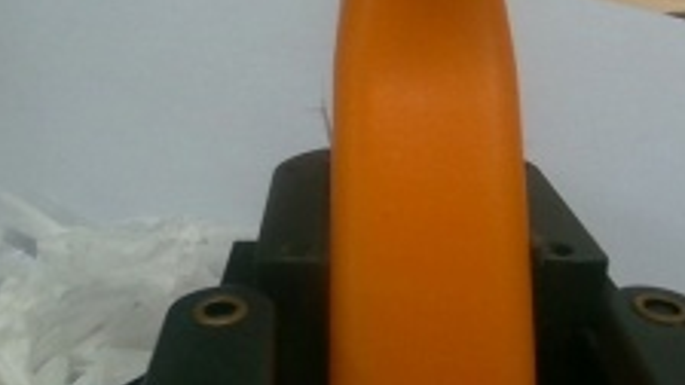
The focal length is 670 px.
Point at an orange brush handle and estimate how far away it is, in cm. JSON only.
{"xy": [429, 297], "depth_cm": 7.2}
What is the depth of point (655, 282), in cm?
21.0
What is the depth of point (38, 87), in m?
0.30
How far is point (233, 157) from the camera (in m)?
0.27
